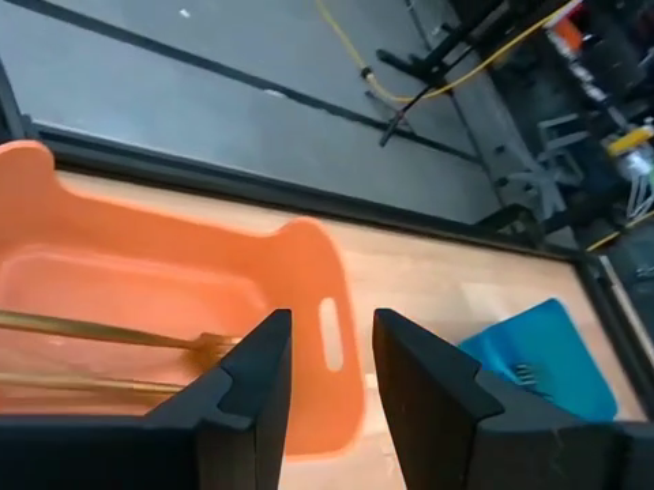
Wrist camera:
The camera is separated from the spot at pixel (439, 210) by 7.9 ft.
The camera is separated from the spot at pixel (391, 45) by 10.2 ft.
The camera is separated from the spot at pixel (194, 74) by 5.6 ft.
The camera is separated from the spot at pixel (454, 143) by 9.7 ft.
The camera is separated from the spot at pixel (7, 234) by 0.7 ft.
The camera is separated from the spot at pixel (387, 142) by 7.9 ft.
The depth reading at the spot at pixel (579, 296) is 2.4 ft.
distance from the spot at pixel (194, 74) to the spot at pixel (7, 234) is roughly 5.5 ft
